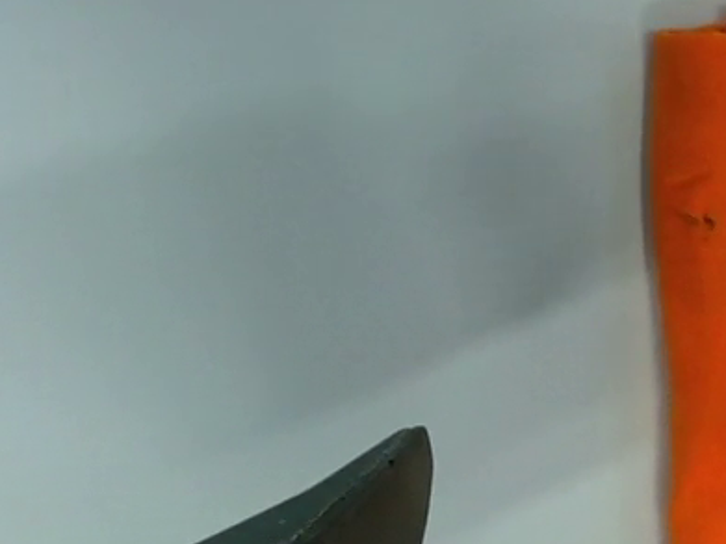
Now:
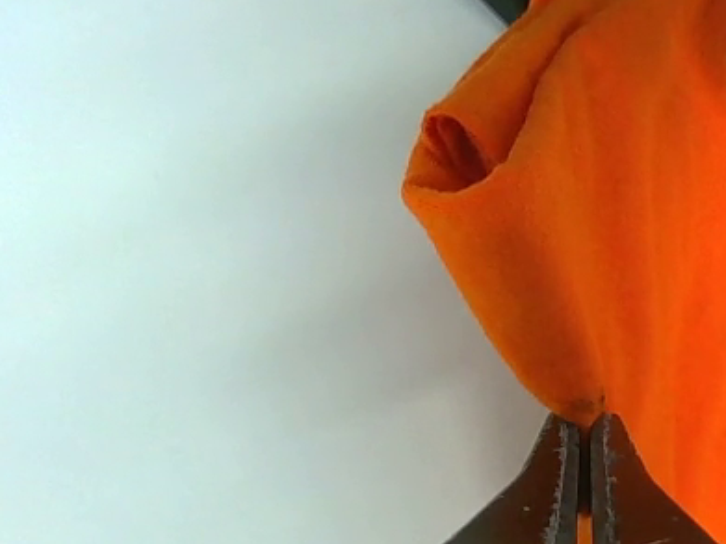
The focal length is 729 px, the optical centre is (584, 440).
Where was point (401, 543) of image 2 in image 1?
out of view
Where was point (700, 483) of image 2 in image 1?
out of view
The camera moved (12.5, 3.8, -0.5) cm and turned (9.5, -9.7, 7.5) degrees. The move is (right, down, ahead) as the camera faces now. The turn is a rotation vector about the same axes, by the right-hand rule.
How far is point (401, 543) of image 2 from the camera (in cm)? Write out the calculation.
In image 1: out of view, so can't triangulate
Depth ~ 23.1 cm
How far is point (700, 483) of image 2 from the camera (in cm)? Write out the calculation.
In image 1: out of view, so can't triangulate
Depth ~ 23.4 cm
